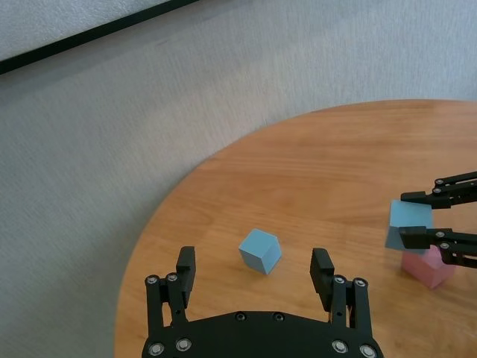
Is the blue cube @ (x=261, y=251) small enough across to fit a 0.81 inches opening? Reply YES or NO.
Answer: NO
